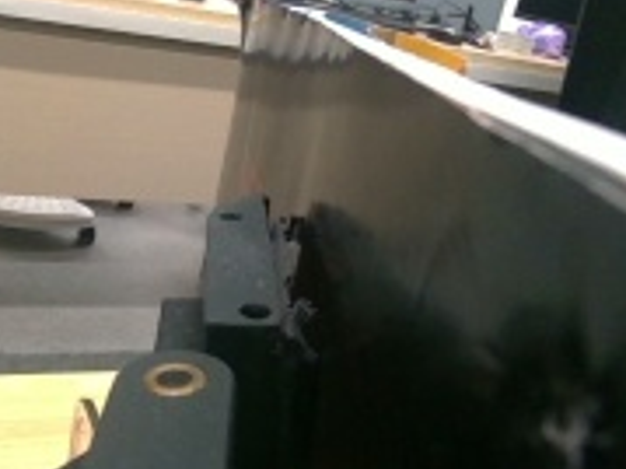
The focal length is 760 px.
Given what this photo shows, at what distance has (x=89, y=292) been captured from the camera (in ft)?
5.903

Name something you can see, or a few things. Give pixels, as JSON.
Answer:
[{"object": "magazine", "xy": [603, 376]}]

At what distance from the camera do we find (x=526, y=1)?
7.552 feet

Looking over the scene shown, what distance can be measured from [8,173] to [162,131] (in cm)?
31.7

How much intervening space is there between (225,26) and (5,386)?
44.97 inches

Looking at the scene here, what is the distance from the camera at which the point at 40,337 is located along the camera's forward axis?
1572 mm

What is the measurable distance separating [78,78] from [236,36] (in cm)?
31.9

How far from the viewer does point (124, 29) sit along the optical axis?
1.394 metres

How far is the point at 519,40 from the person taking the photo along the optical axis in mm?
1980

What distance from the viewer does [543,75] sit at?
183.7 centimetres

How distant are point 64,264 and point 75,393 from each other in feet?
4.998

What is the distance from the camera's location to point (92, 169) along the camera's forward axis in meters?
1.500

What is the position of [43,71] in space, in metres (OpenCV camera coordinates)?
(-0.509, -0.308, 1.380)

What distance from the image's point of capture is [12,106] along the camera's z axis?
1383 mm

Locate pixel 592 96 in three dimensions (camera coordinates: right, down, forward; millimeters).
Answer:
(583, -293, 1668)
